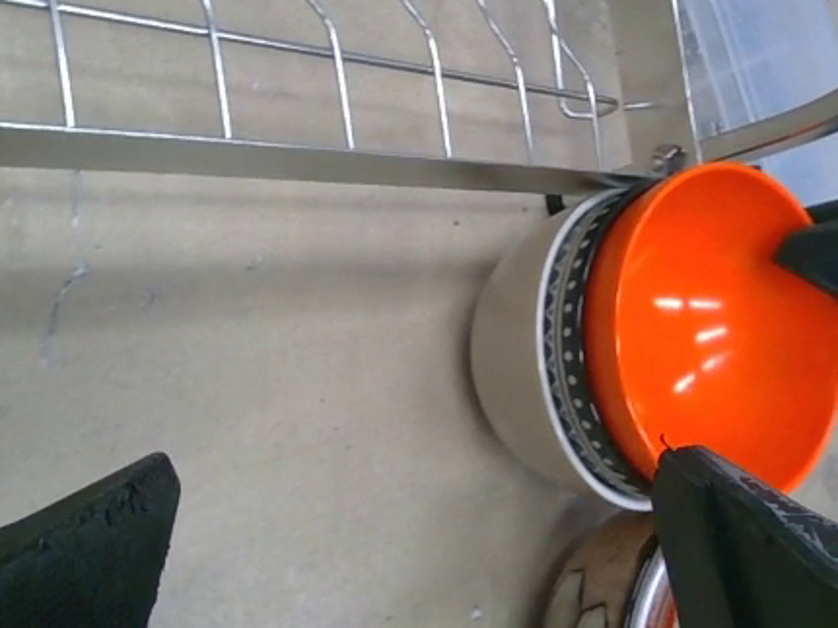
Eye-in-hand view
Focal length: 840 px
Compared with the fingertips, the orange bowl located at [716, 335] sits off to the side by 0.097 m to the right.
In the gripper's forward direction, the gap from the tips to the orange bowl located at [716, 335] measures 0.123 m.
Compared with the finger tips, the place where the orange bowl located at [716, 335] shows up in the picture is higher.
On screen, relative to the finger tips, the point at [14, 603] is lower.
